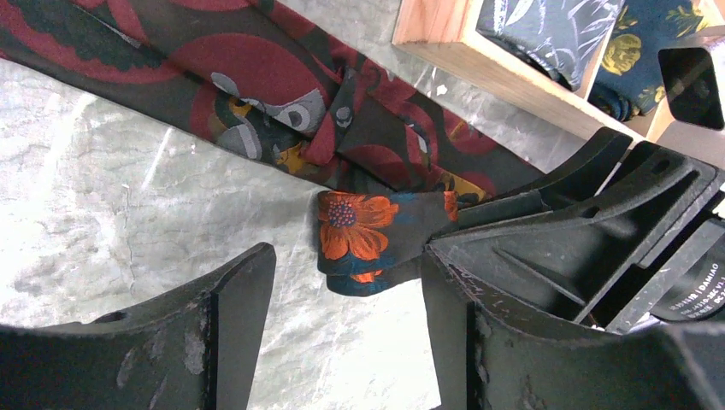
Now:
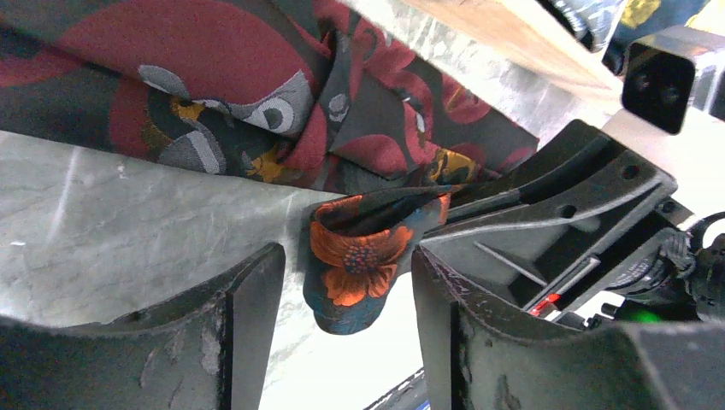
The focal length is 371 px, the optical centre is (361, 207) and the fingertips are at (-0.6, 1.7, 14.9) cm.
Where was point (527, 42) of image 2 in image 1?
[507, 80]
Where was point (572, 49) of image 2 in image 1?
[549, 86]
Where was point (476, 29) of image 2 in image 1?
[465, 72]
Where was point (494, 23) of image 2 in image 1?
[471, 63]
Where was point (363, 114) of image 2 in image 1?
[367, 127]
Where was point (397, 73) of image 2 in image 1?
[400, 103]
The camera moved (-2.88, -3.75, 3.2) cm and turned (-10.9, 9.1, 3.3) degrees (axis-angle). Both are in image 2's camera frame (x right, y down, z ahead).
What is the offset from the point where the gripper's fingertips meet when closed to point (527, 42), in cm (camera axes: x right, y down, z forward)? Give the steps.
In image 1: (507, 80)
Lens distortion: small
With the camera's turn undone = (507, 80) rotated by (10.9, -9.1, -3.3) degrees = (442, -4)
Shift in x = 442 − 527 = -85 px
Pixels from centre = 442 − 361 = 81 px
Depth = (focal length × move right − pixels from centre × move ahead) ÷ shift = (371 × (-2.88) − 81 × 3.2) ÷ (-85) = (-1068.48 − 259.2) ÷ (-85) = -1327.68 ÷ (-85) = 15.6 cm
Right of the camera = (x − centre x) × depth ÷ focal length = (527 − 361) × 15.6 ÷ 371 = 7.0 cm
Down from the camera = (y − centre y) × depth ÷ focal length = (42 − 207) × 15.6 ÷ 371 = -6.9 cm
From the fingertips = (right, down, depth) − fingertips = (7.0, -6.9, 15.6) − (-0.6, 1.7, 14.9) = (7.6, -8.6, 0.7) cm
Between the fingers? no
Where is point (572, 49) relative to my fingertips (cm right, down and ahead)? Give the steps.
In image 1: (549, 86)
Lens distortion: small
With the camera's turn undone = (549, 86) rotated by (10.9, -9.1, -3.3) degrees = (483, 3)
Shift in x = 483 − 572 = -89 px
Pixels from centre = 483 − 361 = 122 px
Depth = (focal length × move right − pixels from centre × move ahead) ÷ shift = (371 × (-2.88) − 122 × 3.2) ÷ (-89) = (-1068.48 − 390.4) ÷ (-89) = -1458.88 ÷ (-89) = 16.4 cm
Right of the camera ≈ 9.5 cm
Down from the camera ≈ -7.1 cm
From the fingertips = (right, down, depth) − fingertips = (9.5, -7.1, 16.4) − (-0.6, 1.7, 14.9) = (10.1, -8.8, 1.5) cm
Between the fingers? no
